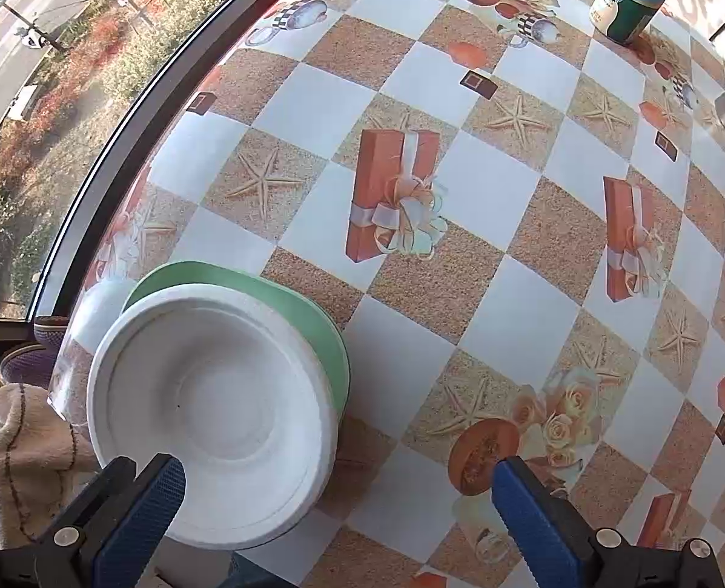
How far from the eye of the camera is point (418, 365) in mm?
236

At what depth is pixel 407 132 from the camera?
0.847 feet

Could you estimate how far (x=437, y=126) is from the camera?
0.258m

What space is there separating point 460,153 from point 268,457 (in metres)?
0.242

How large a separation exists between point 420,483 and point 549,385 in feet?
0.363

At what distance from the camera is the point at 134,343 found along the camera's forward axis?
176 millimetres

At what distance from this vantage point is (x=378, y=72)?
0.873 ft

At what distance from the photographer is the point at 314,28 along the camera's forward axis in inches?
10.80

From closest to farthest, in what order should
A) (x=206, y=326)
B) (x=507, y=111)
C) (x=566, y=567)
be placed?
(x=566, y=567) < (x=206, y=326) < (x=507, y=111)

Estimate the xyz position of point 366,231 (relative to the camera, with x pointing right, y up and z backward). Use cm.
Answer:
(0.3, 4.2, -25.0)

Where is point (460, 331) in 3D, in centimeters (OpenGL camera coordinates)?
(6.4, -2.3, -23.7)

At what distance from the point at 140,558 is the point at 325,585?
0.709 feet

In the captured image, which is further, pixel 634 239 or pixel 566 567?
pixel 634 239

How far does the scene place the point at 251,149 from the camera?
261 mm

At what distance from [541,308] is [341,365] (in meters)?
0.143

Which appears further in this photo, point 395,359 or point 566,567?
point 395,359

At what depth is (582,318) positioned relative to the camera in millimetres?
233

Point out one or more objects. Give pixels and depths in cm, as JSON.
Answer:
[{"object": "white bowl", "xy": [219, 415], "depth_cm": 20.4}, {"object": "green plate", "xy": [297, 307], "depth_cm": 21.3}]
